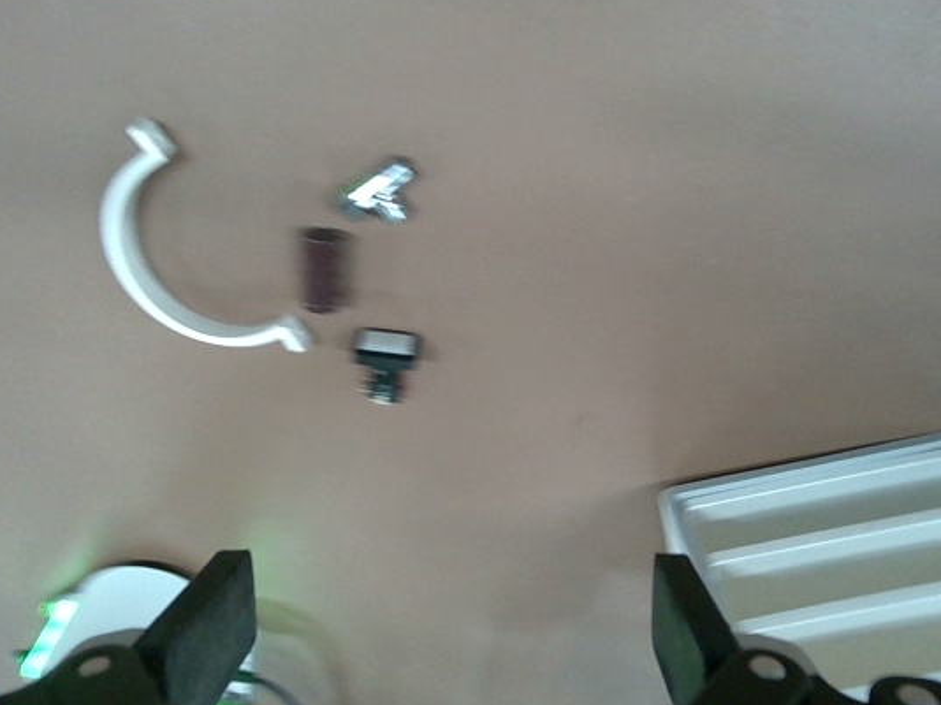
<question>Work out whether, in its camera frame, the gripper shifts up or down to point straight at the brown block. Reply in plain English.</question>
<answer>Up, toward the brown block.</answer>
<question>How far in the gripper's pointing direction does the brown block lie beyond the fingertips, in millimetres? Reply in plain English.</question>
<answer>Approx. 357 mm.</answer>
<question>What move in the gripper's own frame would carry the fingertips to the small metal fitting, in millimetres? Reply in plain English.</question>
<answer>The fingertips need to go 72 mm to the left, 136 mm up and 339 mm forward.</answer>
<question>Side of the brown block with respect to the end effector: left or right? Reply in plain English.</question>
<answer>The answer is left.</answer>
